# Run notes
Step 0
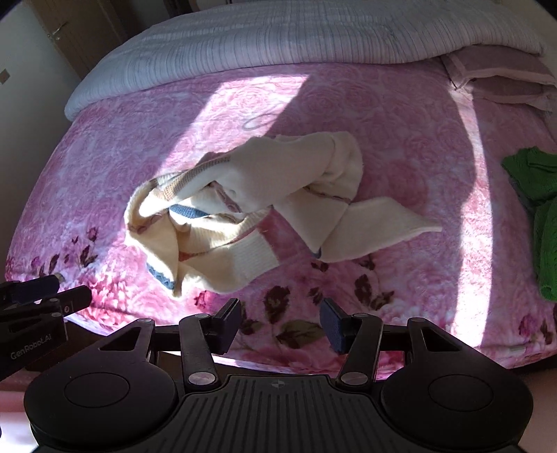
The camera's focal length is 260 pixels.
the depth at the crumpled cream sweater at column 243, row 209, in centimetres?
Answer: about 42 centimetres
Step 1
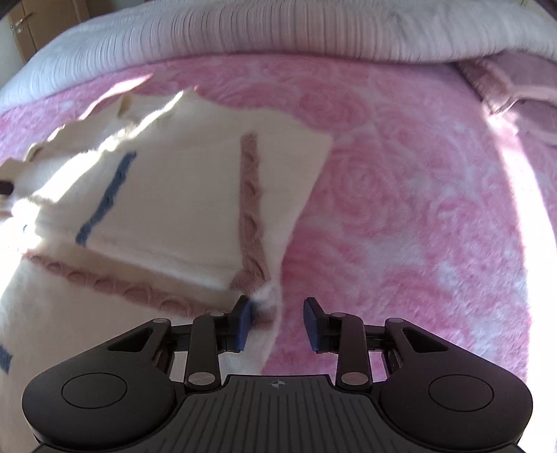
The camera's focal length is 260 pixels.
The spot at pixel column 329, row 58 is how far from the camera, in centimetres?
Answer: about 35 centimetres
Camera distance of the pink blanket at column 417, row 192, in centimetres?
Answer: about 21 centimetres
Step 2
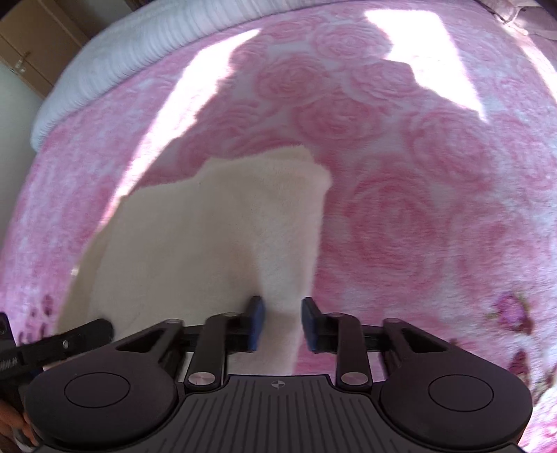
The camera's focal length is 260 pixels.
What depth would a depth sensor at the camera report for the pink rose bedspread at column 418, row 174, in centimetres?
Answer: about 20 centimetres
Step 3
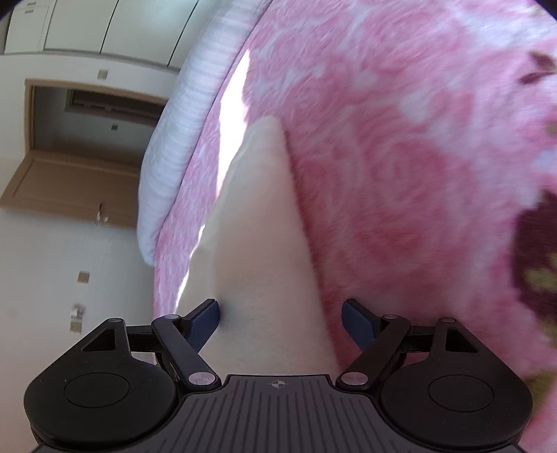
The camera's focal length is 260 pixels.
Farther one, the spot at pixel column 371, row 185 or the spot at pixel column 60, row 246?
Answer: the spot at pixel column 60, row 246
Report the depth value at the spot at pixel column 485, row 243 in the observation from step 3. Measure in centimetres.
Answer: about 8 centimetres
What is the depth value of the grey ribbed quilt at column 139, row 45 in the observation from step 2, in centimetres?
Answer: about 44 centimetres
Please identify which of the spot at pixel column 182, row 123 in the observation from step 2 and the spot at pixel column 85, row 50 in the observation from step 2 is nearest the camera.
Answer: the spot at pixel column 182, row 123 in the observation from step 2
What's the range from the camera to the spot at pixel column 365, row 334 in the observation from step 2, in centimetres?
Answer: about 8 centimetres
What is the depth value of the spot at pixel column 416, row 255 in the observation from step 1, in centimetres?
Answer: about 18 centimetres
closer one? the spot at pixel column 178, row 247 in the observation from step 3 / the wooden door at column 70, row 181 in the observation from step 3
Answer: the spot at pixel column 178, row 247 in the observation from step 3
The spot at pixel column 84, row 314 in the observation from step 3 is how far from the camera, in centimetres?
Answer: about 135 centimetres
